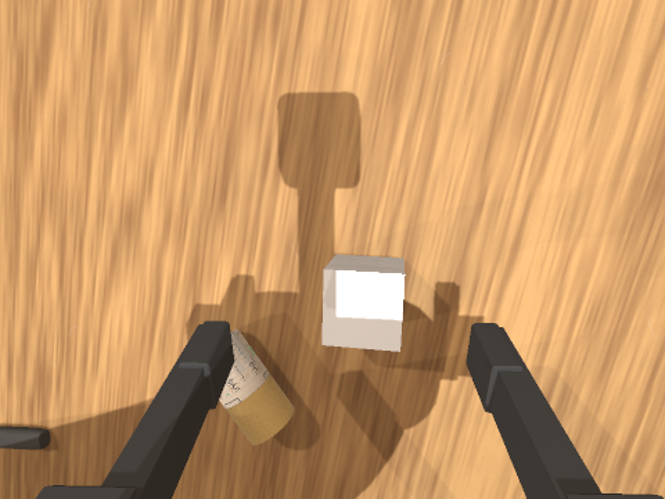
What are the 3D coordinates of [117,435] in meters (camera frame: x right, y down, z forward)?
(-0.124, 0.107, 0.235)

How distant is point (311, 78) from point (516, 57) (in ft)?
0.29

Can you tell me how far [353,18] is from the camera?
6.92 inches

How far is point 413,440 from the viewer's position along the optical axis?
0.21 m

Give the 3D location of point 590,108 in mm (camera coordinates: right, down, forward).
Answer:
(109, -59, 167)

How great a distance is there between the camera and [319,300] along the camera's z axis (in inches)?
7.91

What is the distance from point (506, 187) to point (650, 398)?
12.0 cm

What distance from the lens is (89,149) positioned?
20.7 cm

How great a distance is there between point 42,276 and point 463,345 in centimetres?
22.6

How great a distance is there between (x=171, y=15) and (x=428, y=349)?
19.9cm

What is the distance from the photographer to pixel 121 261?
0.705 ft

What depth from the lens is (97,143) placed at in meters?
0.20

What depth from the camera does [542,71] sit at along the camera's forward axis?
167mm

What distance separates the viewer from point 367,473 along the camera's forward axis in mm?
213
